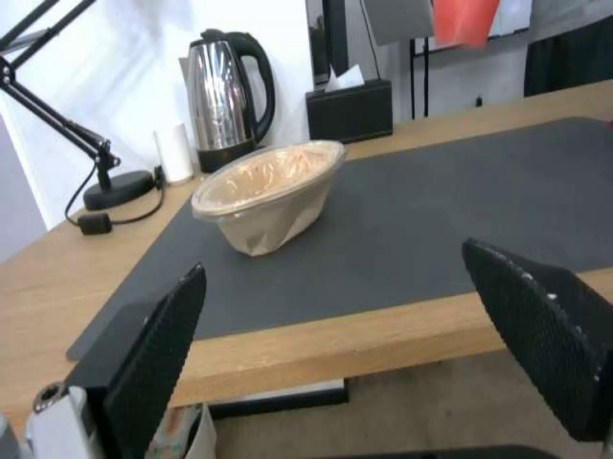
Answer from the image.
Before the grasp: does the bowl fit within a 21 cm grip aperture? Return JSON. -> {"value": true}
Okay, and how long is the bowl? Use cm. Round it. Return JSON. -> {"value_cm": 18}
